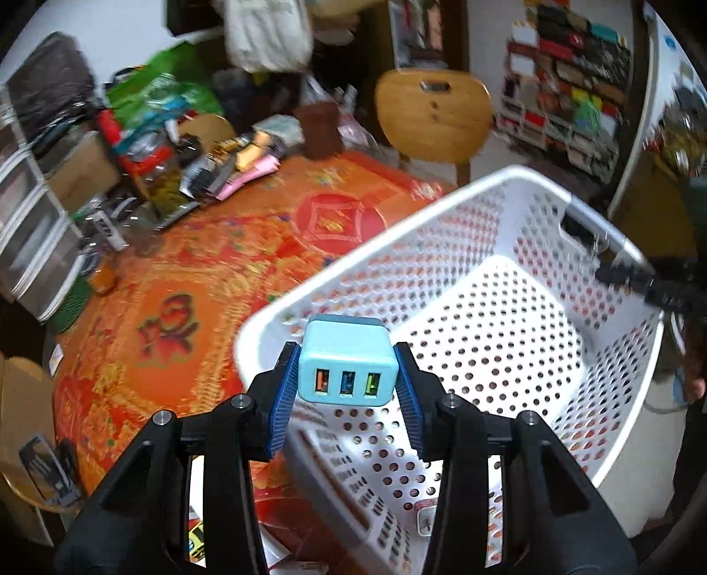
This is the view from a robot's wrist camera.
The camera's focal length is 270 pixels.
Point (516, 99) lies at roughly 193.8 cm from the camera.
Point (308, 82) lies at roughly 67.4 cm from the camera.
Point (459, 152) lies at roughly 83.0 cm from the camera.
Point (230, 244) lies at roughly 40.2 cm from the camera.
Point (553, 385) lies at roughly 19.0 cm from the camera.
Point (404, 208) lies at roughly 39.0 cm from the camera.
